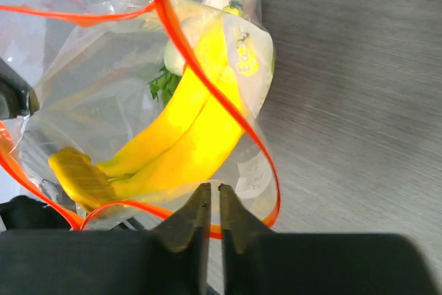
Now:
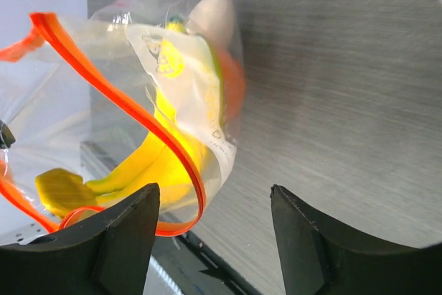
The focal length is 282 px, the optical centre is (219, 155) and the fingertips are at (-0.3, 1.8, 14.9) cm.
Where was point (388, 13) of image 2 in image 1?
[382, 47]
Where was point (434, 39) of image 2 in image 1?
[421, 76]
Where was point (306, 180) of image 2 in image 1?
[288, 193]
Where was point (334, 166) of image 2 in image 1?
[318, 182]
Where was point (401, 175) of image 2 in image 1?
[381, 194]
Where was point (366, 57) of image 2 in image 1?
[359, 83]
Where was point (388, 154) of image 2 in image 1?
[371, 175]
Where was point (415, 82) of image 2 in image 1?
[401, 112]
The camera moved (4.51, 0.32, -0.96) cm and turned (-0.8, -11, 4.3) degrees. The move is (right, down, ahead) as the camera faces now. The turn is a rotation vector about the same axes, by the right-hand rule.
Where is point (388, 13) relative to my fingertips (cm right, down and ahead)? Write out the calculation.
Match in image 1: (382, 47)
Lens distortion: small
Corrected for the turn = (382, 47) rotated by (0.8, 11, -4.3) degrees = (455, 10)
Shift in x = 455 - 388 = 67 px
Pixels from centre = 455 - 219 = 236 px
Depth = (focal length * move right - pixels from centre * move ahead) / shift = (282 * 4.51 - 236 * (-0.96)) / 67 = (1271.82 - (-226.56)) / 67 = 1498.38 / 67 = 22.4 cm
Right of the camera ~ 13.6 cm
Down from the camera ~ -11.5 cm
From the fingertips = (right, down, depth) - fingertips = (13.6, -11.5, 22.4) - (-0.3, 1.8, 14.9) = (13.9, -13.3, 7.5) cm
Would closing now pinch that exact spot? no
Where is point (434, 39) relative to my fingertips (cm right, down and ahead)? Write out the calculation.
Match in image 1: (421, 76)
Lens distortion: small
Corrected for the turn = (421, 76) rotated by (0.8, 11, -4.3) degrees = (510, 37)
Shift in x = 510 - 434 = 76 px
Pixels from centre = 510 - 219 = 291 px
Depth = (focal length * move right - pixels from centre * move ahead) / shift = (282 * 4.51 - 291 * (-0.96)) / 76 = (1271.82 - (-279.36)) / 76 = 1551.18 / 76 = 20.4 cm
Right of the camera ~ 15.8 cm
Down from the camera ~ -8.5 cm
From the fingertips = (right, down, depth) - fingertips = (15.8, -8.5, 20.4) - (-0.3, 1.8, 14.9) = (16.1, -10.3, 5.5) cm
Would closing now pinch that exact spot? no
